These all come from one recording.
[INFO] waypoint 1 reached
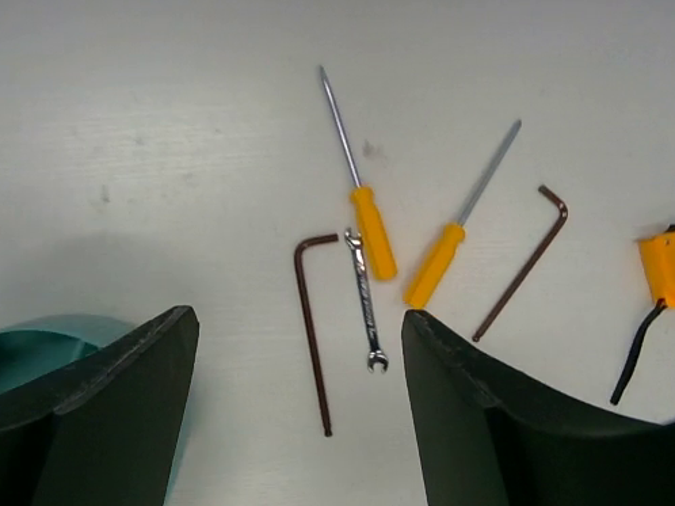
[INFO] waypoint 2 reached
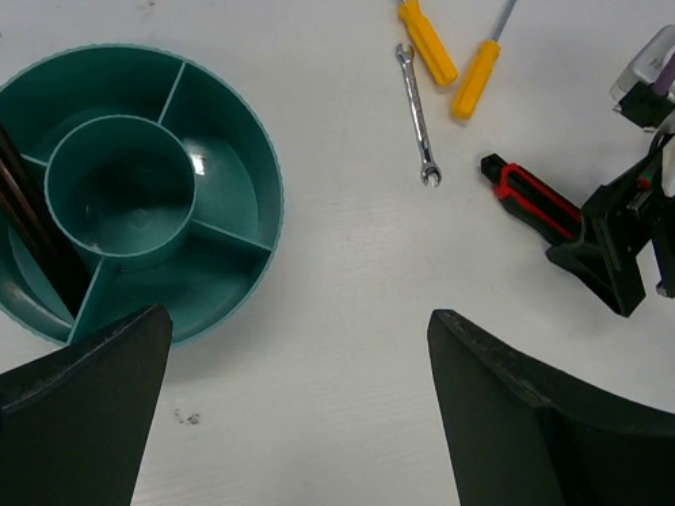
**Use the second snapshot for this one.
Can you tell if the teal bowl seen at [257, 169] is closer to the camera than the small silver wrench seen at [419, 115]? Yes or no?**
Yes.

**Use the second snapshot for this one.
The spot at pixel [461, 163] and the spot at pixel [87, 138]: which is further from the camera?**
The spot at pixel [461, 163].

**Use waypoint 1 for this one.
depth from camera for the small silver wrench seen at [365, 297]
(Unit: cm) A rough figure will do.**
39 cm.

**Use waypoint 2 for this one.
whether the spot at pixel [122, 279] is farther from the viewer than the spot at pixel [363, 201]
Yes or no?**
No.

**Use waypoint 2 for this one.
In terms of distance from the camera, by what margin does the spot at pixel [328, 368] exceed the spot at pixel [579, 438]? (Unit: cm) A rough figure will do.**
29 cm.

